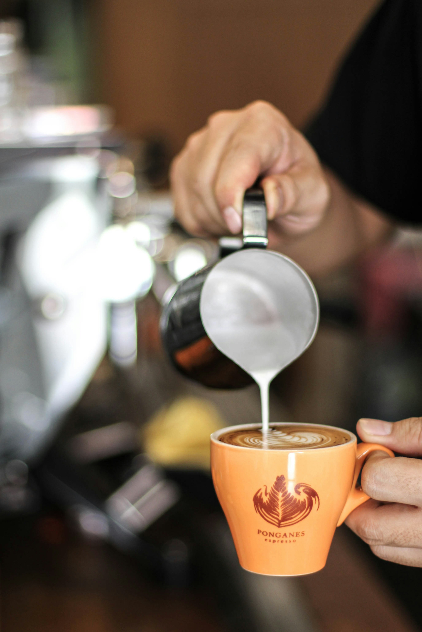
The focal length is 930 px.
What is the distance between the camera and the brown coffee crema? Give it in metres. Tell me briefly. 0.542 metres, roughly.
Looking at the picture, what's the actual width of the orange ceramic cup? Give it in metres. Tell me briefly. roughly 0.097 metres
Could you tell me the width of the stainless steel milk pitcher? Give it in metres. Tell me briefly. It's about 0.070 metres across.
how far apart the brown coffee crema at column 286, row 437 and the stainless steel milk pitcher at column 188, row 315
Give it in metres. Tell me briefly. About 0.096 metres apart.
Give the depth of the orange ceramic cup relative to the camera. Give it in metres. Tell me briefly. It's roughly 0.502 metres from the lens.
